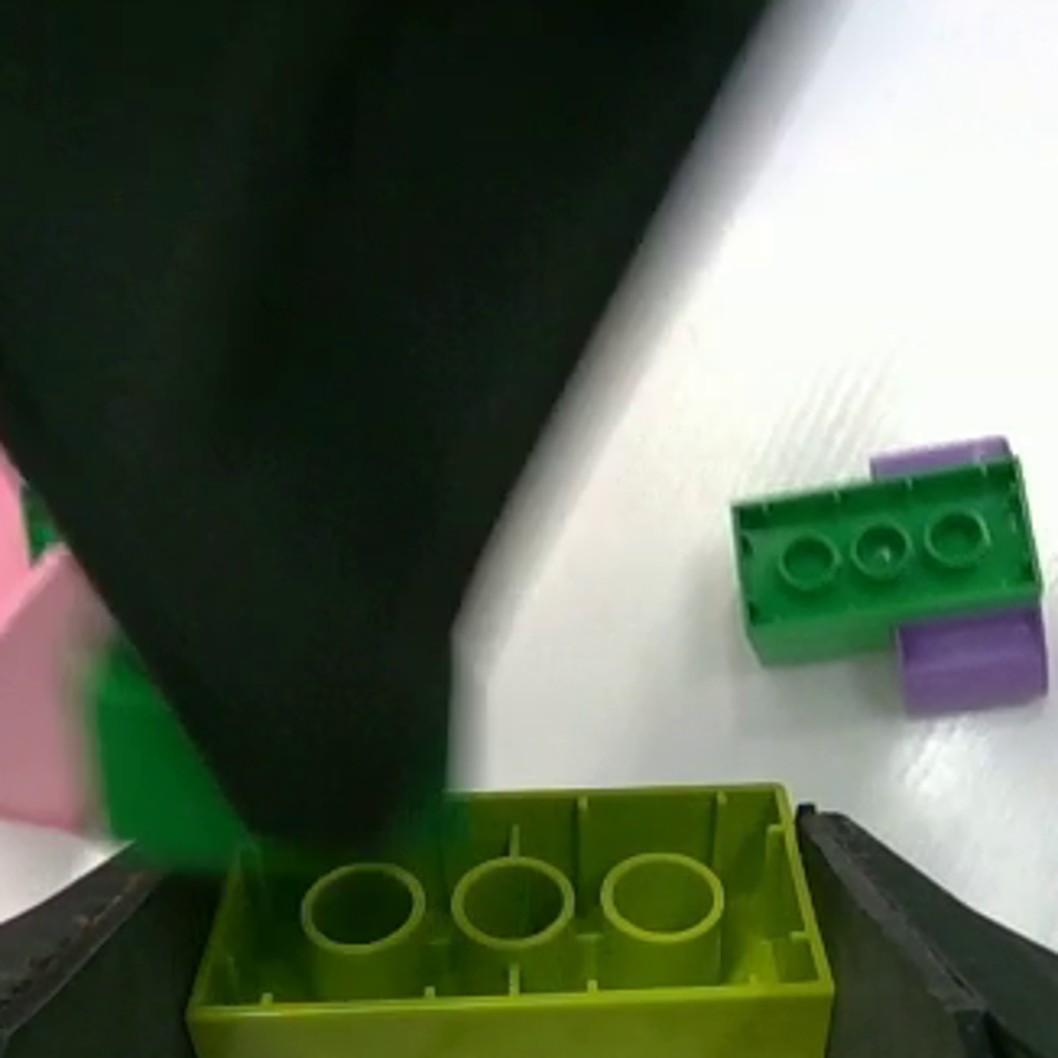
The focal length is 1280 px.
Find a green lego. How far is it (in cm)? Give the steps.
Position in the image: (589, 952)
Endpoints: (203, 967), (820, 945)
Size in pixels = √((820 − 203)² + (967 − 945)²) = 617 px
Real size ≈ 6.1 cm
Depth = focal length × real size ÷ size in pixels = 1280 × 6.1 ÷ 617 = 12.7 cm
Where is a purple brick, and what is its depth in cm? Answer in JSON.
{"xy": [978, 660], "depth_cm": 27.7}
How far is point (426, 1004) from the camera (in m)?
0.122
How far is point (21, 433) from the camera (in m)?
0.076
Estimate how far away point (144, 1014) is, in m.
0.115
